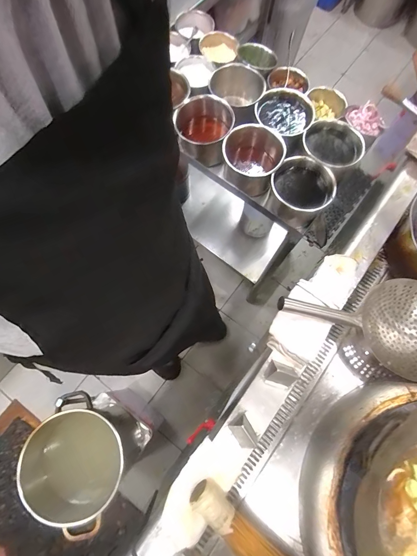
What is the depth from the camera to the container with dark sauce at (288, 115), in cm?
82.8
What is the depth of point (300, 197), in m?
0.724
